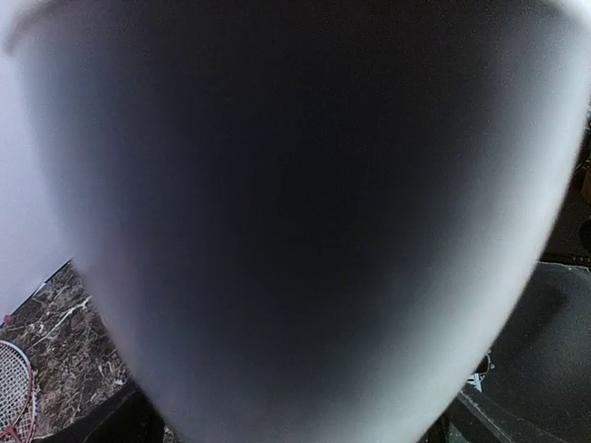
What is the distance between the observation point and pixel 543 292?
1.611 ft

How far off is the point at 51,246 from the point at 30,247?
0.062 m

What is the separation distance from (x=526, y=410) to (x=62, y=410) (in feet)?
2.143

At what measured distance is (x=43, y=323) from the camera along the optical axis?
450 millimetres

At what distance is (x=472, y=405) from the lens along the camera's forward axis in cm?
6.6

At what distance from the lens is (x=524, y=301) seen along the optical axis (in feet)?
1.571

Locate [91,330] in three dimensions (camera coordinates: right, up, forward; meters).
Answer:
(-0.337, -0.186, 0.452)

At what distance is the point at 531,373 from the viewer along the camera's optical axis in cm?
34.7

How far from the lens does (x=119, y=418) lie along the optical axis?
0.066 m

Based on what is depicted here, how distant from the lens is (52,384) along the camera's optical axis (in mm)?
347

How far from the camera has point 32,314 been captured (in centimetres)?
46.4

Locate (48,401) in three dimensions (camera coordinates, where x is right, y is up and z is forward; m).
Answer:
(-0.351, -0.263, 0.319)

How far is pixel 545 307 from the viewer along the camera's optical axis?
45.6 cm

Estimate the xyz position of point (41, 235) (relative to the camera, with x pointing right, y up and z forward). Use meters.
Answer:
(-0.552, -0.029, 0.561)
